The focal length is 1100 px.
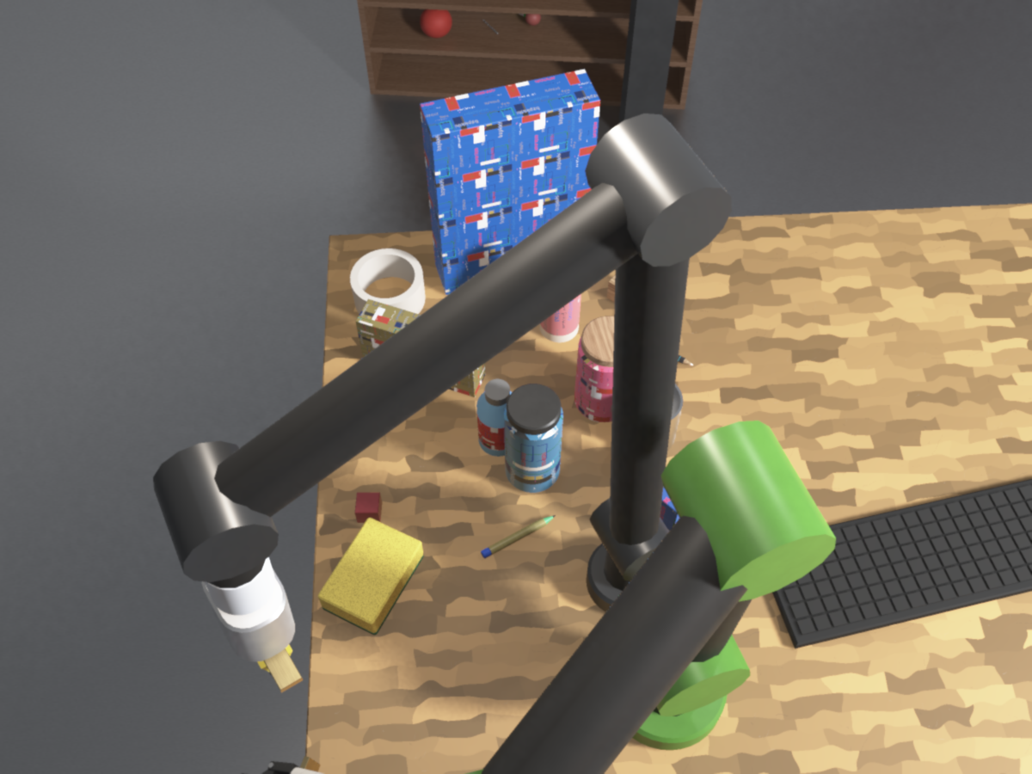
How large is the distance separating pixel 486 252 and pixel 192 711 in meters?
1.078

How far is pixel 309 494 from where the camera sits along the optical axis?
222.9cm

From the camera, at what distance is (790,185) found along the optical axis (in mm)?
2703

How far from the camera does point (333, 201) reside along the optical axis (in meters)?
2.676

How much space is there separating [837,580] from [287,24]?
7.842 feet

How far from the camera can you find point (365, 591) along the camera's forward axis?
1.228 meters

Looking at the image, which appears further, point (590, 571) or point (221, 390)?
point (221, 390)

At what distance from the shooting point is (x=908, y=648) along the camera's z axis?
4.030 ft

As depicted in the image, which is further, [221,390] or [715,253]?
[221,390]

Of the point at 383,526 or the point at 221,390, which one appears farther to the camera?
the point at 221,390

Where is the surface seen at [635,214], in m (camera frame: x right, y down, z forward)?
(0.074, -0.107, 0.681)

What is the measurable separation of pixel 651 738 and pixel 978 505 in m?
0.499

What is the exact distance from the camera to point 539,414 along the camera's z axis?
4.016 feet

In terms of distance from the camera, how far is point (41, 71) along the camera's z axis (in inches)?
115.68

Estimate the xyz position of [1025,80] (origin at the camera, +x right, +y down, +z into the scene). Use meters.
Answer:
(1.353, -0.814, 2.913)

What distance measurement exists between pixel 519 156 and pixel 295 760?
1.185 m

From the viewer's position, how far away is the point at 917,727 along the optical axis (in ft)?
3.871
